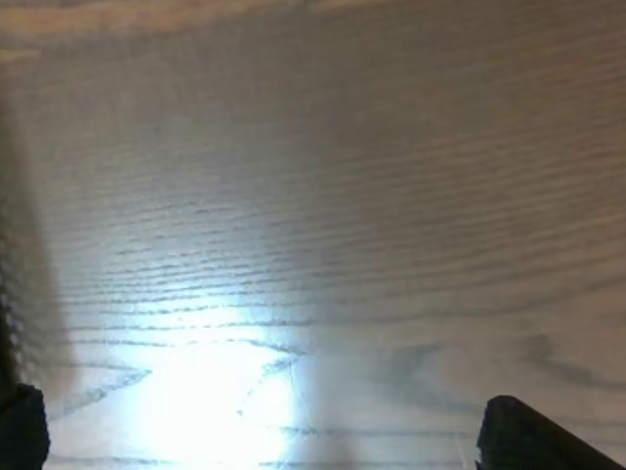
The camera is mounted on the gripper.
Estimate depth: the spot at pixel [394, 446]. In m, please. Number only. 0.332
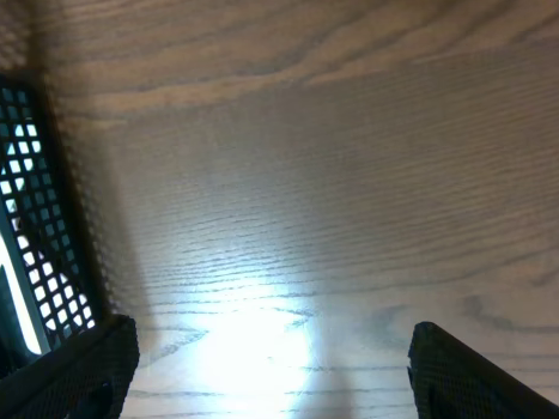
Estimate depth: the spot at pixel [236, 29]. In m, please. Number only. 0.276
